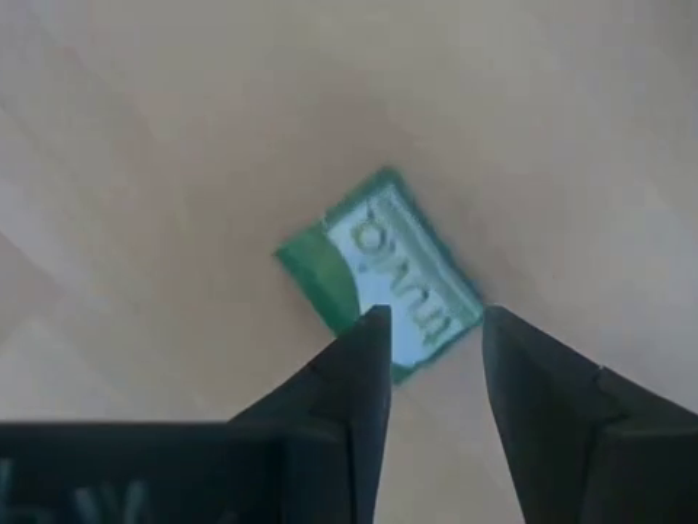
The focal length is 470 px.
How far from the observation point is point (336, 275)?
13.1 centimetres

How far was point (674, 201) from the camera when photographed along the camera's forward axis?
0.422ft

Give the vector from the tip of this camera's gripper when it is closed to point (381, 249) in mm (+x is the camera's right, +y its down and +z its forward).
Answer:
(-11, -22, 22)

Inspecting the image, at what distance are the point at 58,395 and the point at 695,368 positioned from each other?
0.193 m

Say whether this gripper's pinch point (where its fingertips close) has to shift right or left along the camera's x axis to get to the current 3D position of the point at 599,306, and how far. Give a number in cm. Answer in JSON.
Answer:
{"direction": "right", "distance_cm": 5.6}

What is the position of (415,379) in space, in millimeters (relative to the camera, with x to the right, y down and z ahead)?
(20, 35, 139)

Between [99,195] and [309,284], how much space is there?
0.196ft

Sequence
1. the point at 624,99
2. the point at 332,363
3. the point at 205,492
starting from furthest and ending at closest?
the point at 624,99 → the point at 332,363 → the point at 205,492

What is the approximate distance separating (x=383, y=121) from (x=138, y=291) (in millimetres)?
82

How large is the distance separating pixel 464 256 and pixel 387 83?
0.052m

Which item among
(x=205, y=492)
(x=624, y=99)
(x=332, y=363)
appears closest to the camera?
(x=205, y=492)

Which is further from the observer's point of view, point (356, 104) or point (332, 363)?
point (356, 104)

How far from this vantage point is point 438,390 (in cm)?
14.0

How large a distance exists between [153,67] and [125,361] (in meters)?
0.080

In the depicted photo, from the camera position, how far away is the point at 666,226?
0.130m

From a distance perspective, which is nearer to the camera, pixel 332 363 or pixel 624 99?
pixel 332 363

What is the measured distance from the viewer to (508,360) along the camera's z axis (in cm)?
8.5

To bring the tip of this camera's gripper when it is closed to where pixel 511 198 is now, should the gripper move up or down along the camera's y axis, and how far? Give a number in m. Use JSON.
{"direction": "up", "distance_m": 0.036}

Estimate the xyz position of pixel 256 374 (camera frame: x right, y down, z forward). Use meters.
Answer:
(-0.026, 0.033, 0.139)

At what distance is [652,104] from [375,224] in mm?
85

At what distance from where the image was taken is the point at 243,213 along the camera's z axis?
5.11 inches

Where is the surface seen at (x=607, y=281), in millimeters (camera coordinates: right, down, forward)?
(77, 6, 133)

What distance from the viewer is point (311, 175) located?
0.128 m

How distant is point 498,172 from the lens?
12.7 centimetres

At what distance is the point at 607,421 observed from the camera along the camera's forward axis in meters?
0.057

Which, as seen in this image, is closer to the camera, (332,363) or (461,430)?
(332,363)

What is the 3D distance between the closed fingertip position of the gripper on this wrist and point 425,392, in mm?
39
